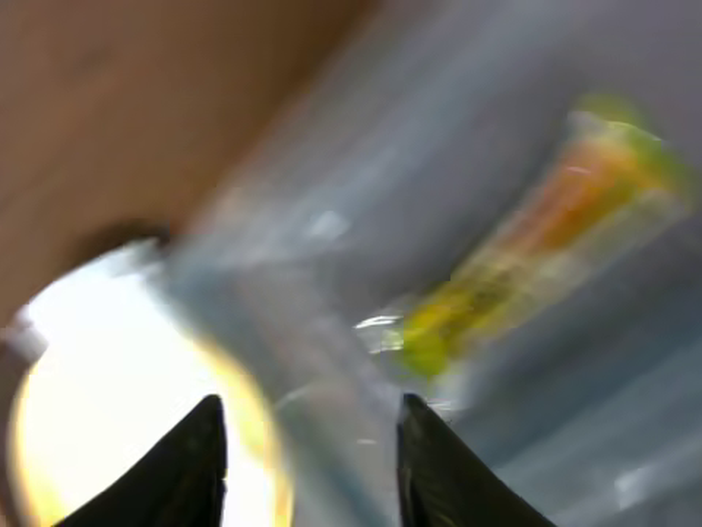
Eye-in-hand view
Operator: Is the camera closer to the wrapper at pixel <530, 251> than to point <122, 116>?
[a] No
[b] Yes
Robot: b
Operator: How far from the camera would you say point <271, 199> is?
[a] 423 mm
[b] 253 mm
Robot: b
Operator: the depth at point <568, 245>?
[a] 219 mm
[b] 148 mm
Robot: a
